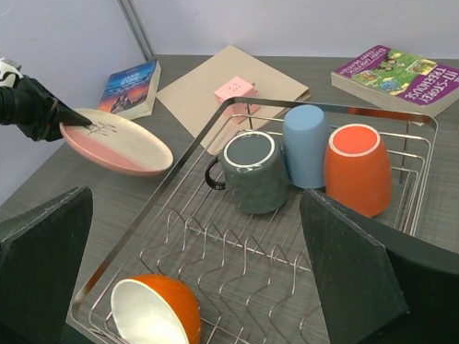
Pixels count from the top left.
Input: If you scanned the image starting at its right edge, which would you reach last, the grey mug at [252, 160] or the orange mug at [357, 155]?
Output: the grey mug
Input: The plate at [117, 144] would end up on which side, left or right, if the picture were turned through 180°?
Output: right
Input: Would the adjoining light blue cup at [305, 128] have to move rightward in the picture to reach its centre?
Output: no
